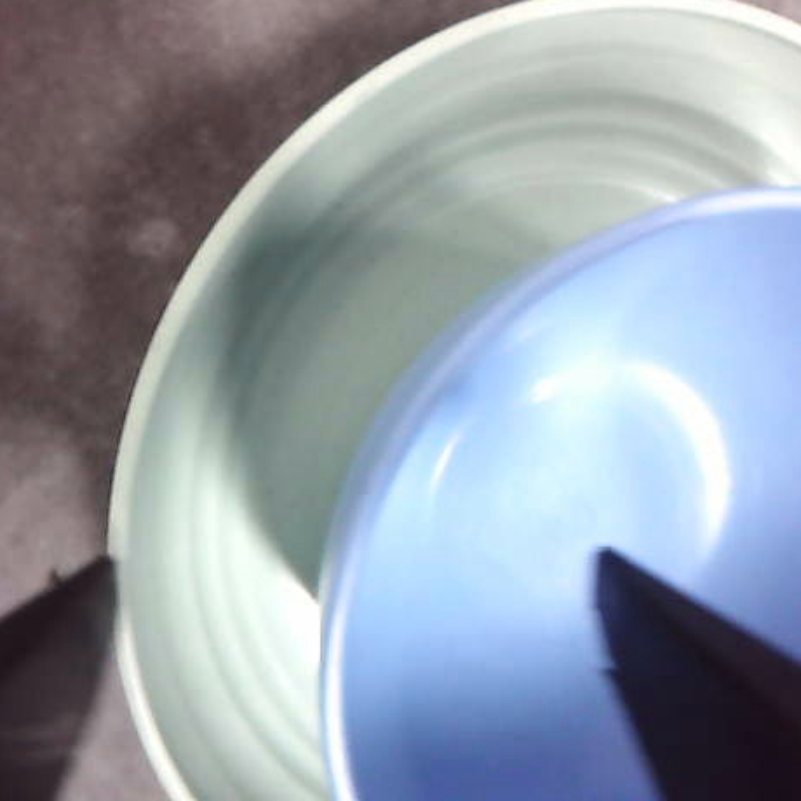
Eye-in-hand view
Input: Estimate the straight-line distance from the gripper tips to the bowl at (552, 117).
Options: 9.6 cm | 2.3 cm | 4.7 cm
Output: 9.6 cm
